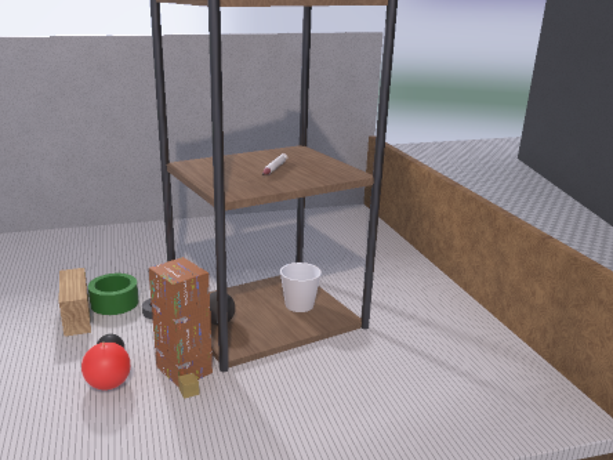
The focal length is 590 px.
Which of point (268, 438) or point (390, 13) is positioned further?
point (390, 13)

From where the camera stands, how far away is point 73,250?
4.944 feet

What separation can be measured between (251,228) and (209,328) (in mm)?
699

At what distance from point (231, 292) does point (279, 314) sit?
5.58 inches

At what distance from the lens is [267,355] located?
1.104m

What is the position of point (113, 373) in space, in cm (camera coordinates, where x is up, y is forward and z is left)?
(-23.8, 95.9, 31.9)

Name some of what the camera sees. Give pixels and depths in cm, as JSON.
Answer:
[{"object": "cup", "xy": [300, 290], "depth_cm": 120.5}, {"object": "box", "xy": [181, 319], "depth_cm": 96.1}]

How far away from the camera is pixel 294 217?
1779 millimetres

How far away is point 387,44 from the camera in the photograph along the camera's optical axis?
100.2cm

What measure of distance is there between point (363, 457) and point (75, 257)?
0.935 meters

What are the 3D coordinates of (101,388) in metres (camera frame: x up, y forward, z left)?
(-0.266, 0.968, 0.344)

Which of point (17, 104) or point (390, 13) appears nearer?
point (390, 13)

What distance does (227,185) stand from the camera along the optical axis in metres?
1.025

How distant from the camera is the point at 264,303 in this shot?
126.3 cm

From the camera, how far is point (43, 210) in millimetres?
1609

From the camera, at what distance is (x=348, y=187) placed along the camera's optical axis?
1069mm

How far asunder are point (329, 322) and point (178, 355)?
0.342 meters
